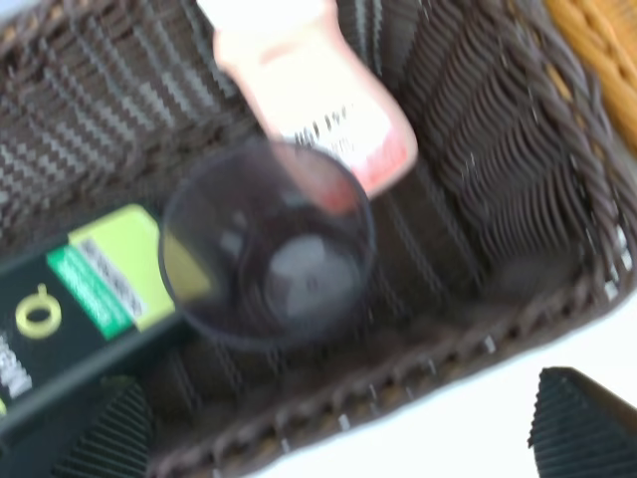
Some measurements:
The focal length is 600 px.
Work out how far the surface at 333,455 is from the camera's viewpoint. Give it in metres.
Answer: 0.25 m
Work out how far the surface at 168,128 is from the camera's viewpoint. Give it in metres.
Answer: 0.28 m
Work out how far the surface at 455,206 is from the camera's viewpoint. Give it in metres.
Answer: 0.26 m
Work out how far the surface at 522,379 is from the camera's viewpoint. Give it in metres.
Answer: 0.25 m
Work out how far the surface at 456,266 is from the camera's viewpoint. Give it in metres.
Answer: 0.26 m
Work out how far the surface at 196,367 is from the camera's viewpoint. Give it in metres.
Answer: 0.26 m
